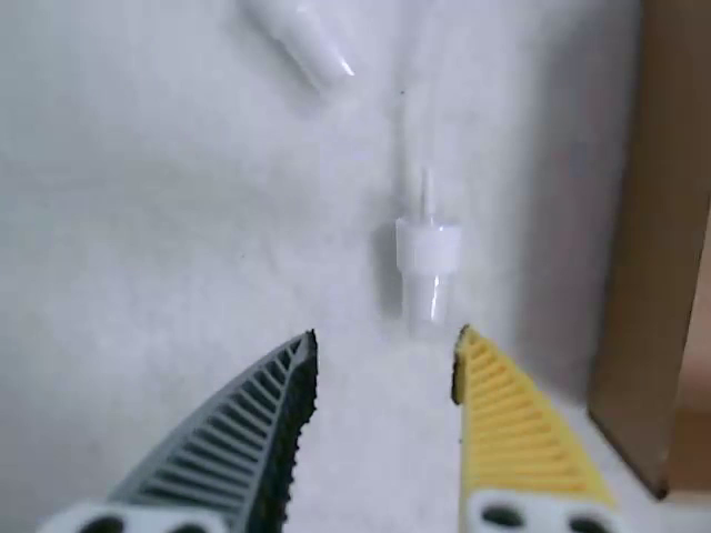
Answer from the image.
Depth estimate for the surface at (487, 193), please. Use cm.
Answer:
17.6
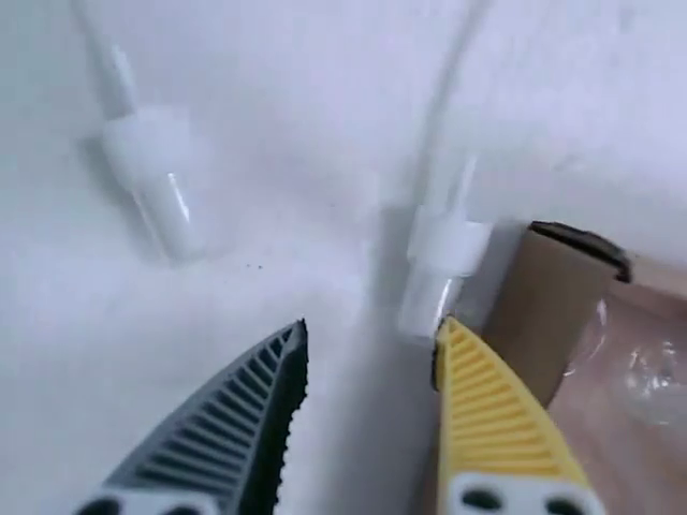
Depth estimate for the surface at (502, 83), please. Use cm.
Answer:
14.0
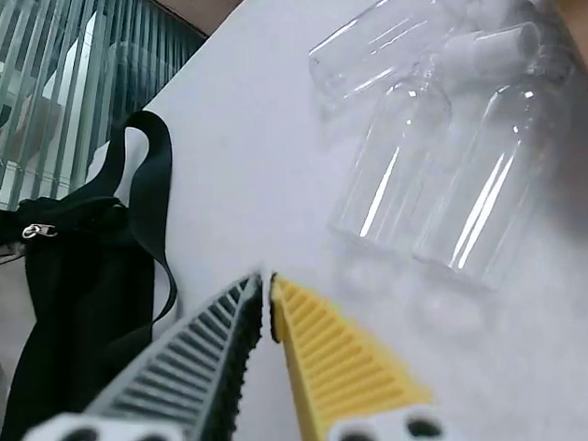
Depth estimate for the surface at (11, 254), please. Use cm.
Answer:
33.1
